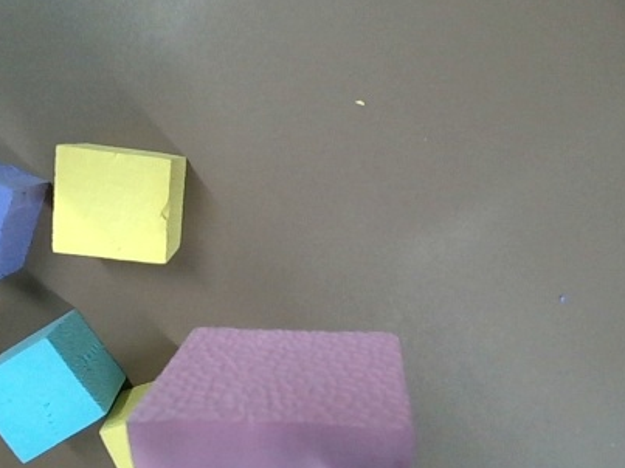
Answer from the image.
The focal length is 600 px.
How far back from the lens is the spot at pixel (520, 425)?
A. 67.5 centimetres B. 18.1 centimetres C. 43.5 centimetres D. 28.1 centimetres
C

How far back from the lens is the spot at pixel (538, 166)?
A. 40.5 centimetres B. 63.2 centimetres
A

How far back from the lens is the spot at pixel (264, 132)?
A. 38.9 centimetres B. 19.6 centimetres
A

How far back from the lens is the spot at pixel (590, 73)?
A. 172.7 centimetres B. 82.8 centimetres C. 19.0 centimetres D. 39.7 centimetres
D

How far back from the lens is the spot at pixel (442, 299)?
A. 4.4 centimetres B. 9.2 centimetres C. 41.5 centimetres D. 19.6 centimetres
C

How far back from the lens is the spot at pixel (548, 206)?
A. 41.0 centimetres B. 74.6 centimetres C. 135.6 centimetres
A

